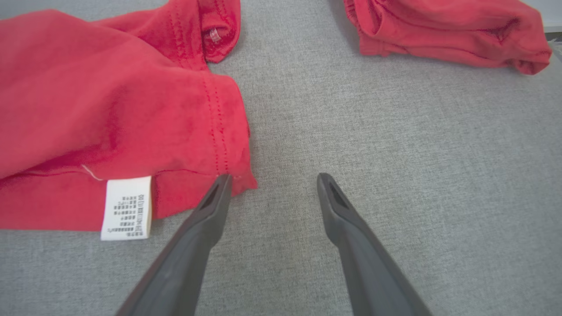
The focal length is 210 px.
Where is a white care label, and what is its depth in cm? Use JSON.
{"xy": [127, 207], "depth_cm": 11.1}
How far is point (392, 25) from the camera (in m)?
0.133
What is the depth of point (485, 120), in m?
0.146
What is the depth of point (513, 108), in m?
0.150
